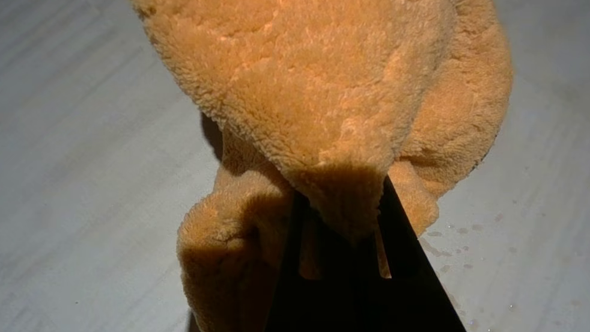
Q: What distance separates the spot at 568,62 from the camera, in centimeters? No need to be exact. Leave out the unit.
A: 23
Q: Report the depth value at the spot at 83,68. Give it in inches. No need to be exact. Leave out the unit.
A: 9
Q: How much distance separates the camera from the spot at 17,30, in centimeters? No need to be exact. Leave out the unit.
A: 23
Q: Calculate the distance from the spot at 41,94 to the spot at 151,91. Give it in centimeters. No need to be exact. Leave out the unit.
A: 6
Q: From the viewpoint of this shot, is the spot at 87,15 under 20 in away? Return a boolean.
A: true
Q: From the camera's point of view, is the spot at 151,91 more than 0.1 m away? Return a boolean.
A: true
